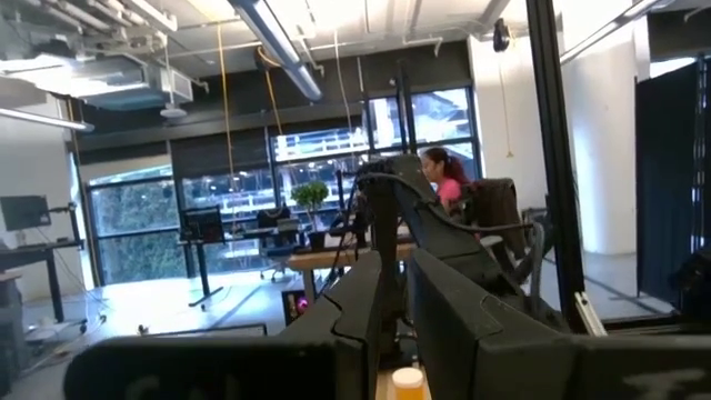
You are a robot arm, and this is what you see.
Q1. depth from camera for the monitor seen at (x=22, y=211)
A1. approx. 3.41 meters

Q2. depth from camera for the white cap seen at (x=406, y=382)
A2. approx. 0.53 meters

Q3. depth from camera for pixel (x=169, y=293)
A3. approx. 4.47 meters

Q4. depth from camera for pixel (x=161, y=332)
A4. approx. 3.11 meters

Q5. depth from camera for pixel (x=166, y=221)
A5. approx. 4.67 meters

Q6. depth from camera for pixel (x=163, y=218)
A6. approx. 4.68 meters

Q7. Can you measure pixel (x=282, y=278) to pixel (x=161, y=332)?
A7. approx. 1.55 meters

Q8. Length of the straight line joining pixel (x=169, y=293) and the white cap seen at (x=406, y=382)?
A8. approx. 4.72 meters

